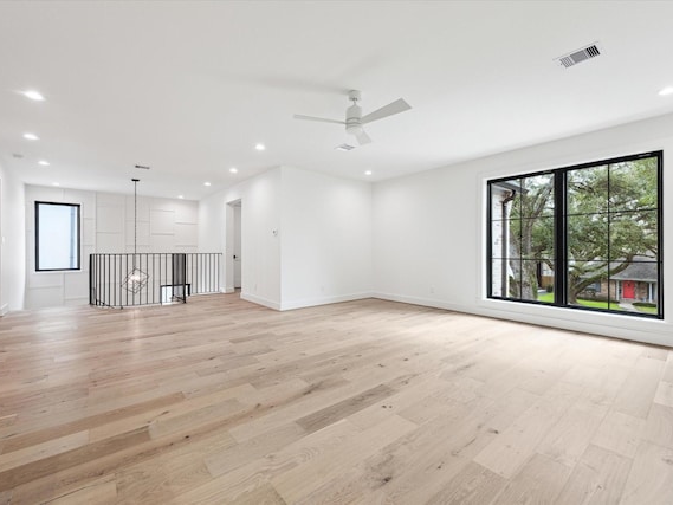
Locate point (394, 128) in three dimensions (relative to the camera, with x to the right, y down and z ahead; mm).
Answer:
(769, -1680, 4190)

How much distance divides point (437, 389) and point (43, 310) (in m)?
7.22

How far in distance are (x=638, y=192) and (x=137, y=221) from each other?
11202 mm

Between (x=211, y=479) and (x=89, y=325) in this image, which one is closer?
(x=211, y=479)

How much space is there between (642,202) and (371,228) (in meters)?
4.64

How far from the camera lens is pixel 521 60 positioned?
2765mm

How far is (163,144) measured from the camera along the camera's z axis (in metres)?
4.71

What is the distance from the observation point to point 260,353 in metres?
3.46

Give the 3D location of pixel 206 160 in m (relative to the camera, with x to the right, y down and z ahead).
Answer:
(-2.41, -1.70, 5.55)

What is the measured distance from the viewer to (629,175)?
4367 millimetres

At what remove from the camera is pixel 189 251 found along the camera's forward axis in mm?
10035

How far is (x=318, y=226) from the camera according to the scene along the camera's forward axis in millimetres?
6567

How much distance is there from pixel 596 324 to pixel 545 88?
327 centimetres

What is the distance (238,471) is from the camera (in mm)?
1615

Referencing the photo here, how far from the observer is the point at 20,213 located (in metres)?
6.64

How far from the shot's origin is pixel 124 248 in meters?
8.93

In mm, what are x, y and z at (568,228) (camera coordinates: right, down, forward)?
(3506, -359, 4827)

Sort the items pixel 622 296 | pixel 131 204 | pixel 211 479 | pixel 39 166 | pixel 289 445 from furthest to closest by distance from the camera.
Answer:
1. pixel 131 204
2. pixel 39 166
3. pixel 622 296
4. pixel 289 445
5. pixel 211 479

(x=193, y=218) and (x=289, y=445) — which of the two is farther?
(x=193, y=218)

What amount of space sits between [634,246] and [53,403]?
262 inches

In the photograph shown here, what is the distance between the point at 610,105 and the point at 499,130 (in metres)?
1.12

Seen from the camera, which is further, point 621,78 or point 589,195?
point 589,195

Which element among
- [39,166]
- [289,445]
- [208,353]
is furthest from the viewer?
[39,166]
